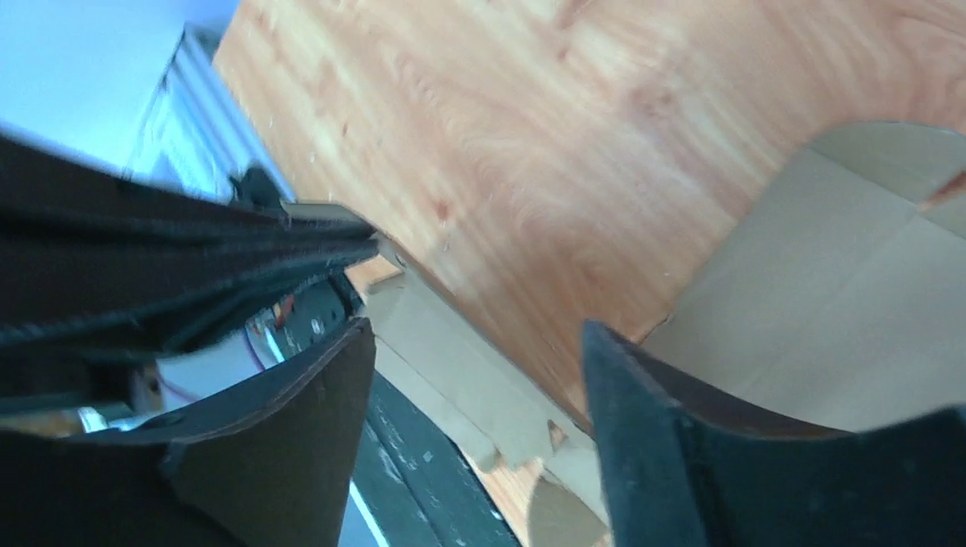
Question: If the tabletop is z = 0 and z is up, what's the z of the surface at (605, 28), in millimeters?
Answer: 0

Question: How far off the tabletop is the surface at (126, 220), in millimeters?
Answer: 254

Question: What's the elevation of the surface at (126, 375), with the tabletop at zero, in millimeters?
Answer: 239

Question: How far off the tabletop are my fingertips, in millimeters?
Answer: 191

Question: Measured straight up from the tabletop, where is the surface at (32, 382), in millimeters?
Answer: 272

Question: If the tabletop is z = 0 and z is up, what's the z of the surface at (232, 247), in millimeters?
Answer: 227

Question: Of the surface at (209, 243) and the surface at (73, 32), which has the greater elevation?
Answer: surface at (209, 243)

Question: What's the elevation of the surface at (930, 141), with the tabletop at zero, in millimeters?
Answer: 37

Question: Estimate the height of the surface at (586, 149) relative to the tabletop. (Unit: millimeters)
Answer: 0

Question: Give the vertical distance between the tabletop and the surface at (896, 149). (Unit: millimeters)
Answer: 23

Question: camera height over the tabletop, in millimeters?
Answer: 315

